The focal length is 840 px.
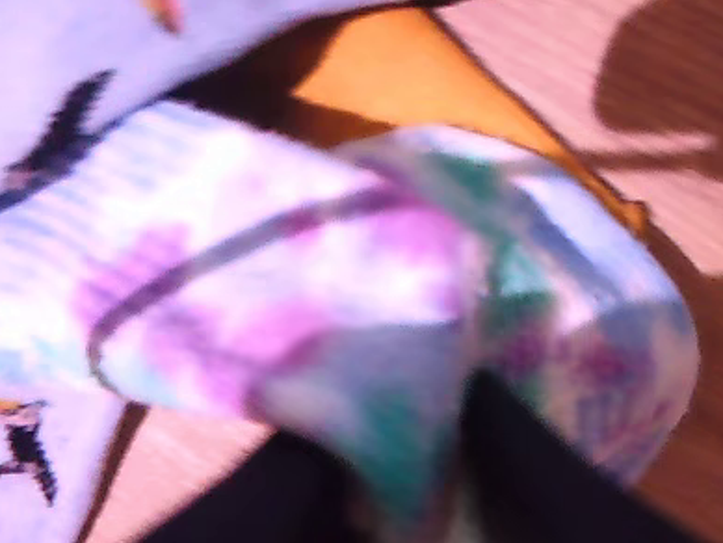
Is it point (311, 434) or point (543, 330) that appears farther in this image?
point (543, 330)

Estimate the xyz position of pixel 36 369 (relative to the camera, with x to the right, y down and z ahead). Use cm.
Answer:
(-5.7, 1.7, 15.2)

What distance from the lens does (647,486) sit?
0.171 meters

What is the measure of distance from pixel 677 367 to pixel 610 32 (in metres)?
0.066

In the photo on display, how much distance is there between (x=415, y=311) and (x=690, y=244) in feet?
0.259

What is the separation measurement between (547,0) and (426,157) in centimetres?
4.7

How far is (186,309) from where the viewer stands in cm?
12.4

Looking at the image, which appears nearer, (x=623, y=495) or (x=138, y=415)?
(x=623, y=495)

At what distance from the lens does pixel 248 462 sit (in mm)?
102

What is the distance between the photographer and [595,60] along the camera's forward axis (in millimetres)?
161

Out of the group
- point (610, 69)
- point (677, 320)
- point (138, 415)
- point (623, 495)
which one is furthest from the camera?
point (138, 415)

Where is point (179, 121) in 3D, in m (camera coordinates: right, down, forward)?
(-0.029, -0.024, 0.135)

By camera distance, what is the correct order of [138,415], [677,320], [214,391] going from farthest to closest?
[138,415], [677,320], [214,391]

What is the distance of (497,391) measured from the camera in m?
0.122

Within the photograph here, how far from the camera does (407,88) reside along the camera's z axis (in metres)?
0.159

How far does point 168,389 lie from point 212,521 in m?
0.037

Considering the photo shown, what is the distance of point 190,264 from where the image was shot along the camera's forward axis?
0.417 feet

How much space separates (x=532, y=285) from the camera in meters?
0.125

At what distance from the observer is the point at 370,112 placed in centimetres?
16.0

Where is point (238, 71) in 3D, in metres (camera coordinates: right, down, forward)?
(-0.024, -0.039, 0.163)

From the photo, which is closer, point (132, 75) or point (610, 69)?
point (132, 75)

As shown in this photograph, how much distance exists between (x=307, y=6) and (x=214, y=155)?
3.0cm

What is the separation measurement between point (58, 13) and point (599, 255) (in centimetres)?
9.3
